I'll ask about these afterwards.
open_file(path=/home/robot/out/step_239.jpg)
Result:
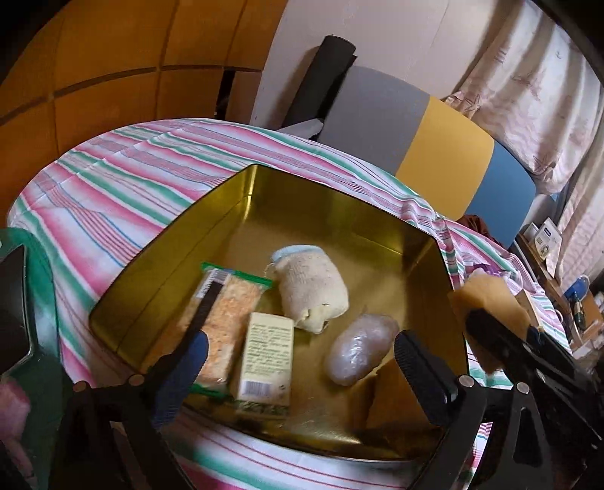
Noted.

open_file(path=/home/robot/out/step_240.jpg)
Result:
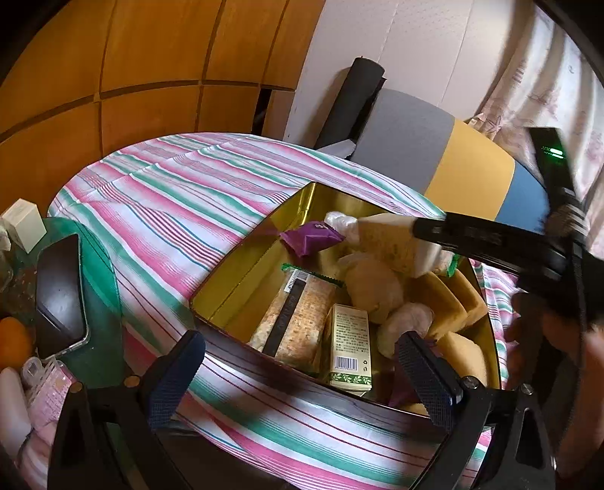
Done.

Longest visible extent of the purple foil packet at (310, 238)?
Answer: 5.8 cm.
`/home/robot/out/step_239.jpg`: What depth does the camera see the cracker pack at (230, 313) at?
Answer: Around 15.7 cm.
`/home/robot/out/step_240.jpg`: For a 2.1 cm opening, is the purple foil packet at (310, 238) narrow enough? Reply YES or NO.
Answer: NO
